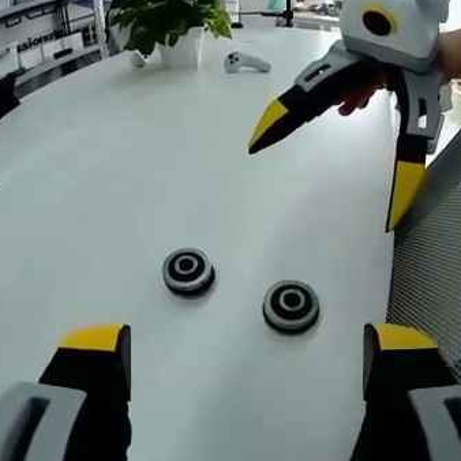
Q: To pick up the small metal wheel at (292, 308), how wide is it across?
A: Somewhere near 4.1 centimetres.
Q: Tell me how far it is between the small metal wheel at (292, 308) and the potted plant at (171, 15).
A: Best guess: 76.6 centimetres.
